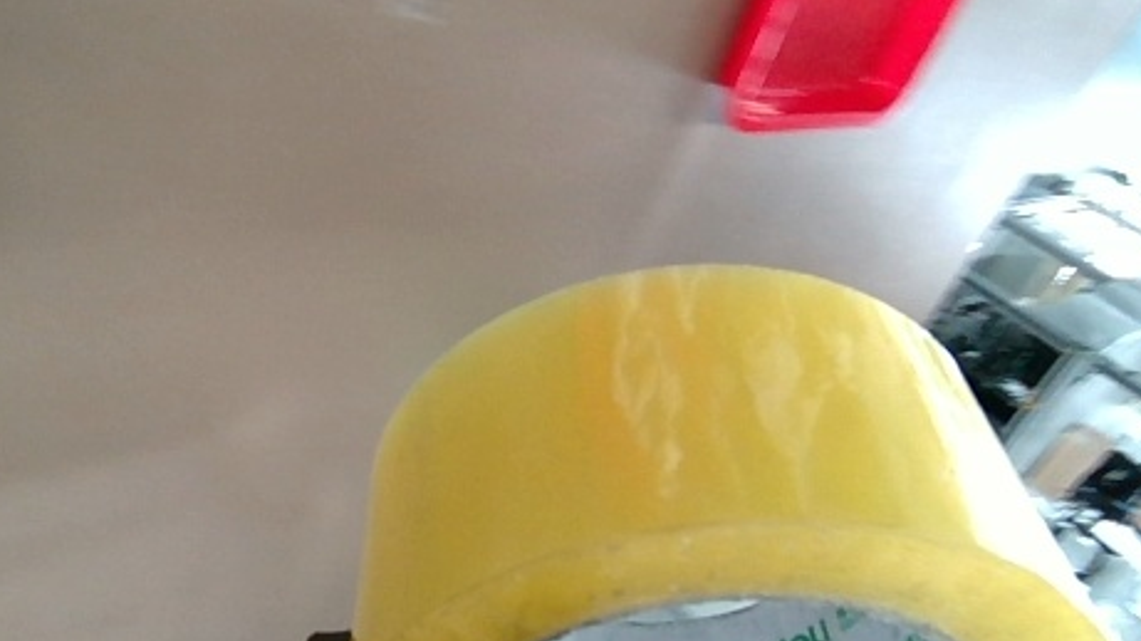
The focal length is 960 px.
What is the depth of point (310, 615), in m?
0.859
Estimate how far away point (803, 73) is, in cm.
80.2
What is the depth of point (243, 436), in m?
0.656
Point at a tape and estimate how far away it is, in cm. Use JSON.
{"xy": [706, 501], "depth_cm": 11.3}
